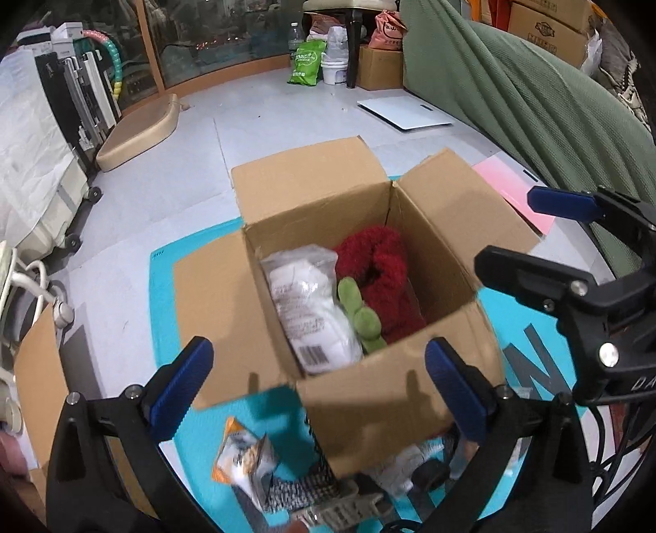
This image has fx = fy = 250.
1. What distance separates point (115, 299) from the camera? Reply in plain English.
Looking through the camera, point (115, 299) is about 35.3 centimeters away.
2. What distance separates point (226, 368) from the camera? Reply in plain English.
Looking through the camera, point (226, 368) is about 15.7 centimeters away.
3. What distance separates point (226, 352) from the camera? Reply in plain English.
Looking through the camera, point (226, 352) is about 16.4 centimeters away.
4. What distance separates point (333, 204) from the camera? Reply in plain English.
Looking through the camera, point (333, 204) is about 25.4 centimeters away.
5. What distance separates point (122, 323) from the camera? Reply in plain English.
Looking through the camera, point (122, 323) is about 32.7 centimeters away.
